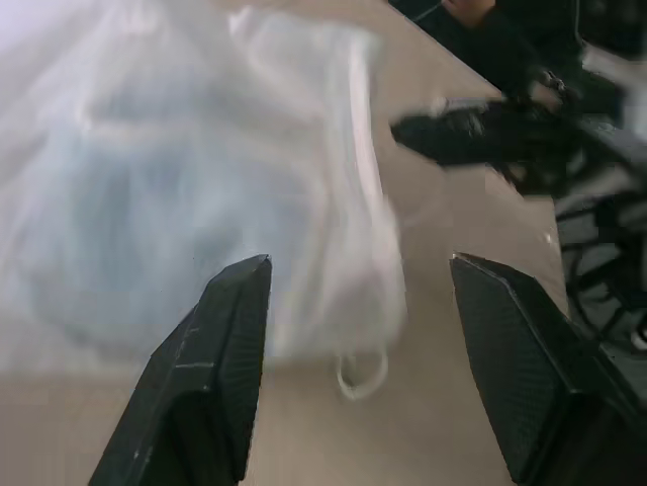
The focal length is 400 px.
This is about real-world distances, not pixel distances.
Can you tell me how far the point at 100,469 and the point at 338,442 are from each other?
0.461 feet

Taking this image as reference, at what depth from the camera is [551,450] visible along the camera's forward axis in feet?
0.203

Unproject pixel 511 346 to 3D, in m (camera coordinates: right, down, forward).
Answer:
(0.034, 0.018, 0.072)

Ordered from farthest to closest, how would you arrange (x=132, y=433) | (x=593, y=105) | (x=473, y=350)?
(x=593, y=105) → (x=473, y=350) → (x=132, y=433)

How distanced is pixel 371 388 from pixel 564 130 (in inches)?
5.97

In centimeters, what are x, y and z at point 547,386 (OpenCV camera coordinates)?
(3.5, 2.2, 6.1)

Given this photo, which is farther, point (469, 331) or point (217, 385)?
point (469, 331)

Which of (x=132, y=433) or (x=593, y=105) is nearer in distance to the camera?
(x=132, y=433)

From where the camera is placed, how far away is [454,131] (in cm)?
17.8

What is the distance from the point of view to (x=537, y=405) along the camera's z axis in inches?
2.49

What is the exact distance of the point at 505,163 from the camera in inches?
7.36

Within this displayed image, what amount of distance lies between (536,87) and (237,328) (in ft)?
0.606

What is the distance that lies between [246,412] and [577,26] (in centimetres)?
20.5

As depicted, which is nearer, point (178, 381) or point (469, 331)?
point (178, 381)

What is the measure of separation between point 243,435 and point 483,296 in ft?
0.182

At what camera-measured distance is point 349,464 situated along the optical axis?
0.173 m

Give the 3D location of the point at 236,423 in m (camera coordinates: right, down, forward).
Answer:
(-0.015, 0.030, 0.066)

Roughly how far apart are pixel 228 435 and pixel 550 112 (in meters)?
0.190

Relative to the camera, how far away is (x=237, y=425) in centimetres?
6.7

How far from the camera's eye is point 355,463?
0.572 ft

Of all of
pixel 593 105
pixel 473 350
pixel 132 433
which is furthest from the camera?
pixel 593 105

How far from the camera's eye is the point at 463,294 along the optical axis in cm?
9.7

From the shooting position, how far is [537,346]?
0.064 m
